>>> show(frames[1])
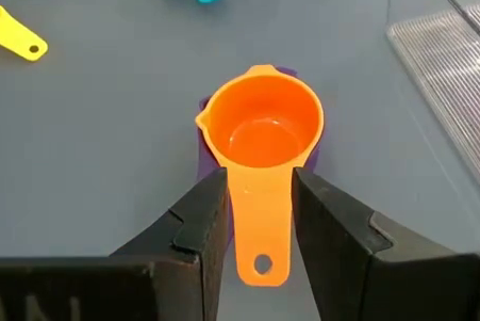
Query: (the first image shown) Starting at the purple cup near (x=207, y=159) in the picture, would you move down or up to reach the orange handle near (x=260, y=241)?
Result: down
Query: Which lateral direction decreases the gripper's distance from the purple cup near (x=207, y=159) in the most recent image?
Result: left
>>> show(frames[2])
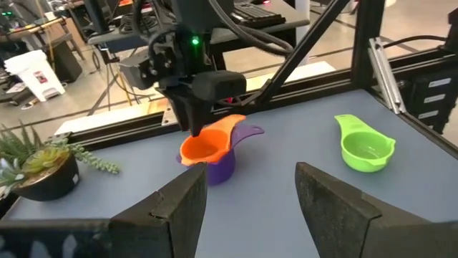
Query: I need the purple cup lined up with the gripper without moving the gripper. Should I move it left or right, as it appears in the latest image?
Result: right
